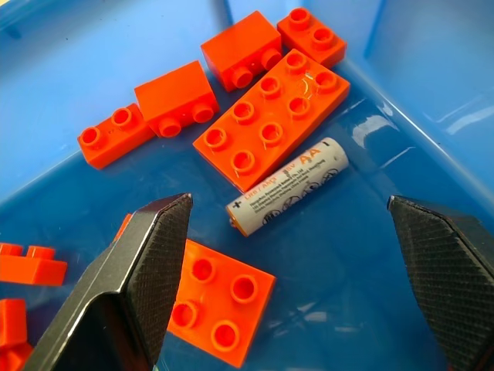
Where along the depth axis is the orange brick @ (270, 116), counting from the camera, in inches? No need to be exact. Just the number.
5
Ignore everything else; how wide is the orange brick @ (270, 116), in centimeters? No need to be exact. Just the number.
3
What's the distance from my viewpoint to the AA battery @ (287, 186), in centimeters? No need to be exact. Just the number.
11
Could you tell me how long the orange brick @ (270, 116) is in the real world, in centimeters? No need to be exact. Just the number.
6
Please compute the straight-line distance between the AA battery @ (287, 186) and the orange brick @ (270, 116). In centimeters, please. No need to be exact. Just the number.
3
